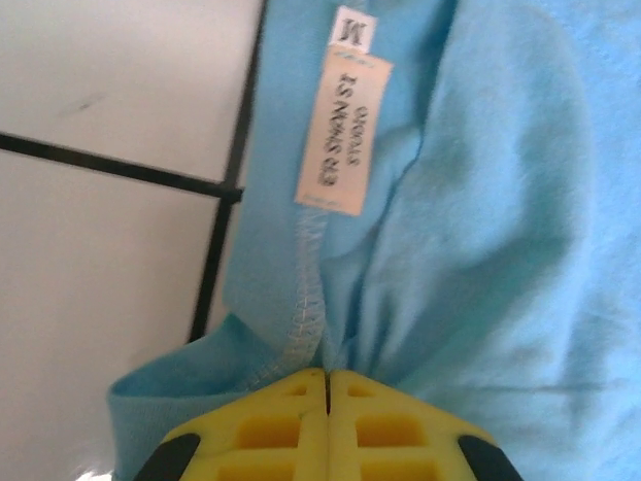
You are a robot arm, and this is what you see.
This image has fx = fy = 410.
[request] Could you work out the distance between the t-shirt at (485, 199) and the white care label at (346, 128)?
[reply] 4.2 cm
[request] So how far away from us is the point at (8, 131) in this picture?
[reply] 9.1 cm
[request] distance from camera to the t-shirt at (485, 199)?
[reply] 10.9 cm
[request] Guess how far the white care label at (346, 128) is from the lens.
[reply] 10.4 cm
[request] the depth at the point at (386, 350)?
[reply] 10.3 cm
